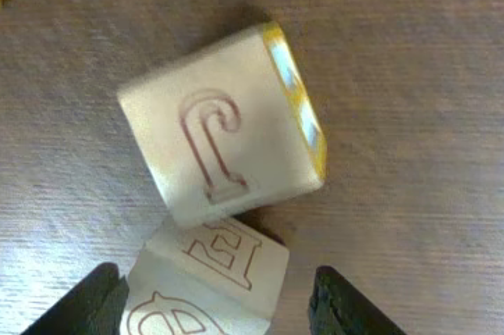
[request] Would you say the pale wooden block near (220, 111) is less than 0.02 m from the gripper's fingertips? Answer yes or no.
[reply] No
